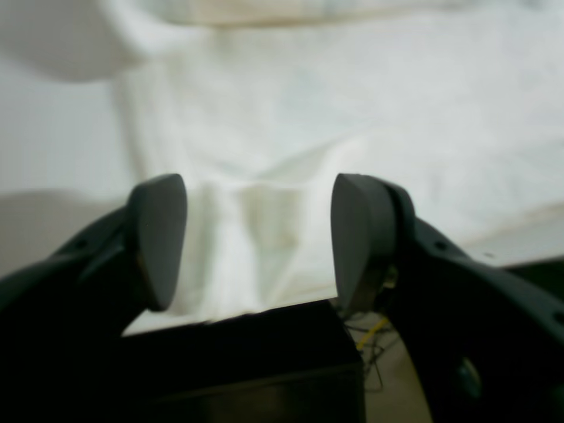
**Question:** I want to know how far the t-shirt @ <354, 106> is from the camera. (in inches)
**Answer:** About 6.3 inches.

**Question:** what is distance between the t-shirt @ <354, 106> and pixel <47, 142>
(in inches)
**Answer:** It comes to 5.9 inches.

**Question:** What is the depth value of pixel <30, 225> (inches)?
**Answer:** Roughly 6.0 inches from the viewpoint.

